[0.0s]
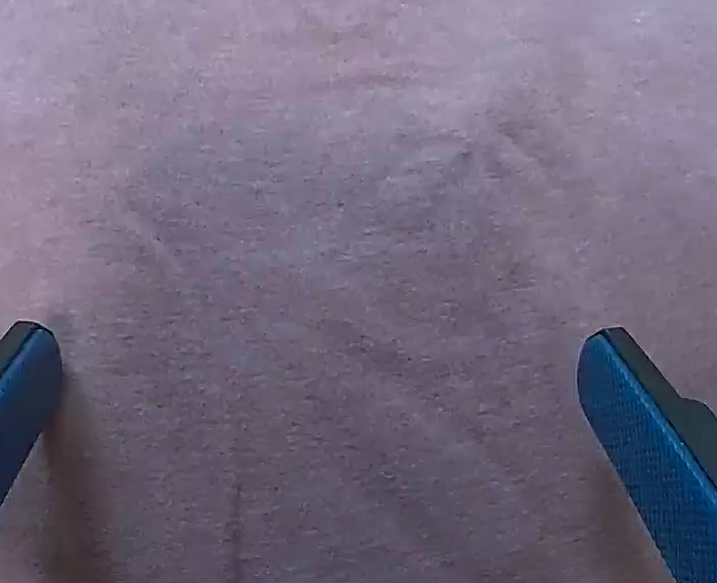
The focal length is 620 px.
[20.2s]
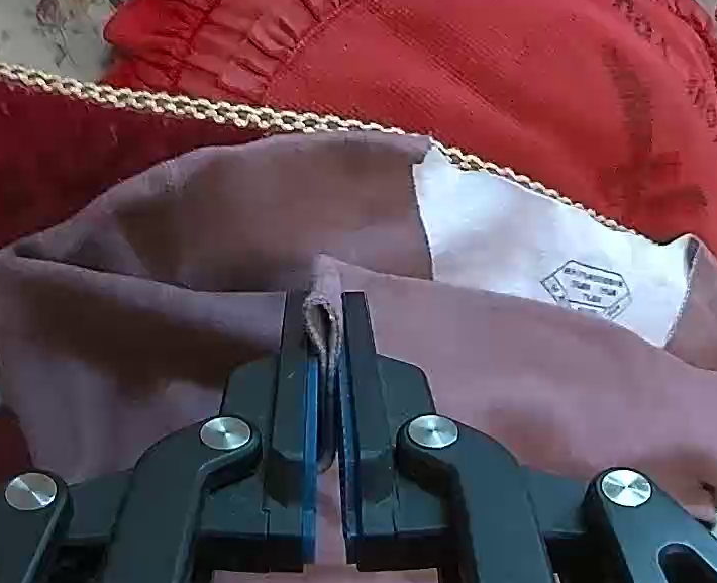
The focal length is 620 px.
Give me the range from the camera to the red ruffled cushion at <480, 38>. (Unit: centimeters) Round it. 23
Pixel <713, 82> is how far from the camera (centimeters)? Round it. 30
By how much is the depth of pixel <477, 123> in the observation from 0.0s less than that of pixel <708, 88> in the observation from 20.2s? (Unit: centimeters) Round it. 13
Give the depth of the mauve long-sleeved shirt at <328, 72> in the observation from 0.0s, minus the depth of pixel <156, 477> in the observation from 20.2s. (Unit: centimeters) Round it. 9
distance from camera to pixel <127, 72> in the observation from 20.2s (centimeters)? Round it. 25
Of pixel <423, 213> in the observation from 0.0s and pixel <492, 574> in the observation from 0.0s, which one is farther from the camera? pixel <423, 213> in the observation from 0.0s
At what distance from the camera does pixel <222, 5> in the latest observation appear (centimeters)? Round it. 23
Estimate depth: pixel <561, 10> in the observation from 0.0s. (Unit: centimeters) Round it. 18
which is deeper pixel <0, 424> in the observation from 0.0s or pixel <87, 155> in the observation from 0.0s pixel <87, 155> in the observation from 0.0s
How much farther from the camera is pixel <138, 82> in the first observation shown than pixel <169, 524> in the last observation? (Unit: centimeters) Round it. 8
